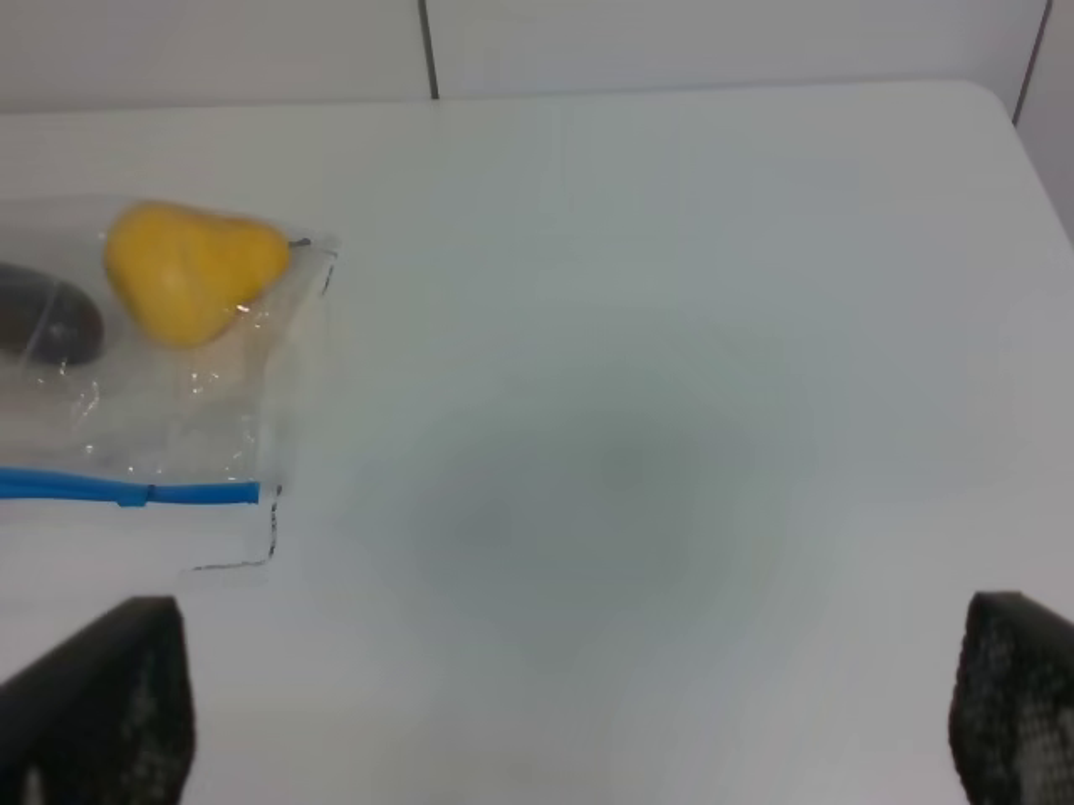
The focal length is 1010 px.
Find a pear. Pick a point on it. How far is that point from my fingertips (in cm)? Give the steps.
Where the fingertips would meet: at (573, 667), depth ≈ 12.0 cm
Pear: at (188, 267), depth ≈ 48.9 cm
Forward = object depth - fingertip depth = 48.9 - 12.0 = 36.9 cm
Right of the fingertips ≈ -17.0 cm
Down from the fingertips ≈ -9.8 cm
Total distance = sqrt(forward^2 + right^2 + down^2) = sqrt(36.9^2 + (-17.0)^2 + (-9.8)^2) = 41.8 cm
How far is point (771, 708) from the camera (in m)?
0.385
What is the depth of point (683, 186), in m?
0.598
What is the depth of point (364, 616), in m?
0.427
